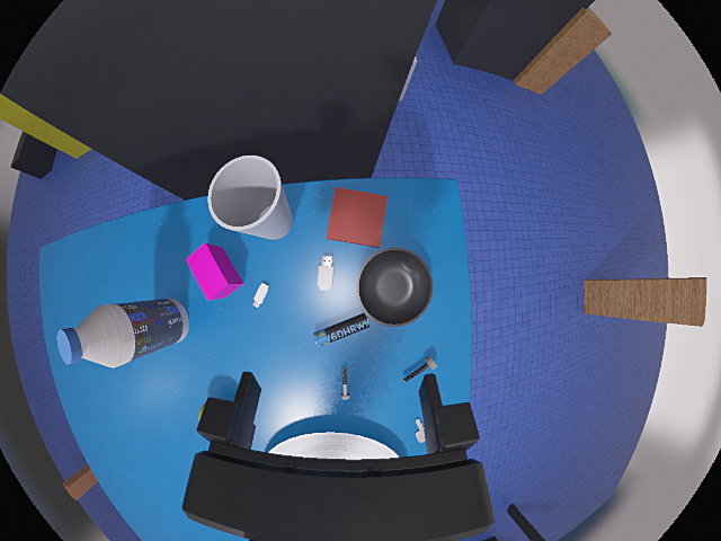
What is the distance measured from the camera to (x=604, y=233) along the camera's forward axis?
1.335 meters

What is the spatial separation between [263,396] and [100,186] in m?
1.986

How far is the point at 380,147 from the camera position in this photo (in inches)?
31.87

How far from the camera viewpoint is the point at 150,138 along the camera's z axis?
47.7 centimetres

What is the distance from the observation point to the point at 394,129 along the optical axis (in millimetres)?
1184

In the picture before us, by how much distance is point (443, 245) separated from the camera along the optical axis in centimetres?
31.1

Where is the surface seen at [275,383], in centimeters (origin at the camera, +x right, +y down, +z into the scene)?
(-10.9, 14.5, 28.5)

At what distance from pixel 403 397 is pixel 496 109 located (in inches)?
70.40

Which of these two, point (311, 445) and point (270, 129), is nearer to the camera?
point (311, 445)

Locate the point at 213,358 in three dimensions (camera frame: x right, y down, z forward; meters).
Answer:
(-0.195, 0.117, 0.278)

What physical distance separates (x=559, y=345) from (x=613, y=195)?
1.561 metres

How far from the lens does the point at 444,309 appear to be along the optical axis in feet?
1.012

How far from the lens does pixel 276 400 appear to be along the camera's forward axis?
0.284 meters

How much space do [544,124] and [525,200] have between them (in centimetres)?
79.4

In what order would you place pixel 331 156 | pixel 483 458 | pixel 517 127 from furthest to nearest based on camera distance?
pixel 517 127, pixel 483 458, pixel 331 156

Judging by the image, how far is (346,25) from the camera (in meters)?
0.296
